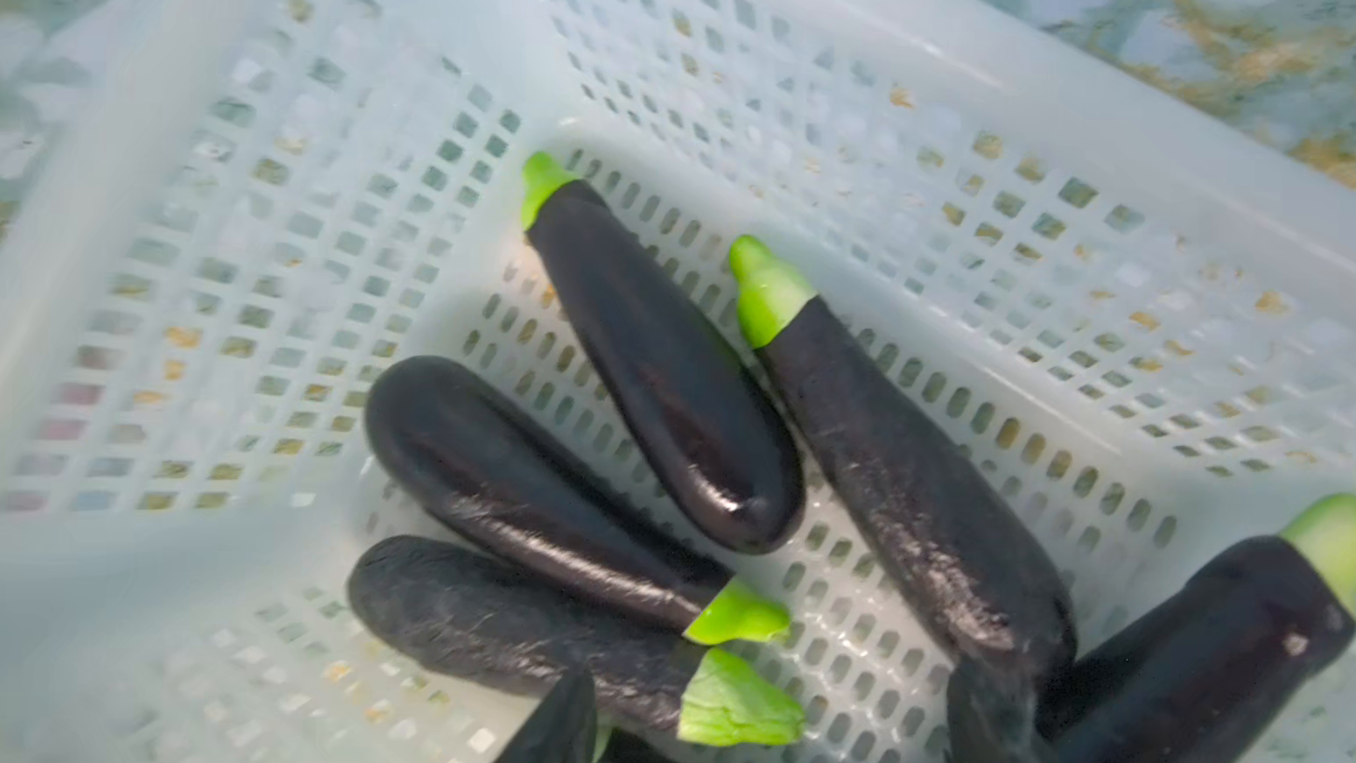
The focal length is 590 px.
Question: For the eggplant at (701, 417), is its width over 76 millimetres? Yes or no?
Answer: No.

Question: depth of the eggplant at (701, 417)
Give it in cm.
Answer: ~17.9 centimetres.

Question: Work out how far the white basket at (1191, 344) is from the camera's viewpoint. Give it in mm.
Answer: ~145 millimetres.

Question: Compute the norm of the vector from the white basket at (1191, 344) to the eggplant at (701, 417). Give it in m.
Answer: ~0.130 metres.

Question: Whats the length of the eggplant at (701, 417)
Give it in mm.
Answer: ~146 millimetres.

